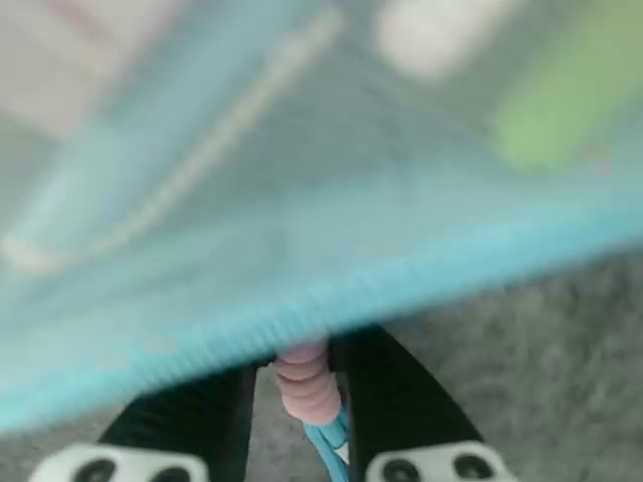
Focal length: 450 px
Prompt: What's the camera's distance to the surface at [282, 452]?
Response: 6.1 inches

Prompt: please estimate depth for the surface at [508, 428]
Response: 5.2 inches

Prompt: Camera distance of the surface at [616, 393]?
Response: 4.7 inches

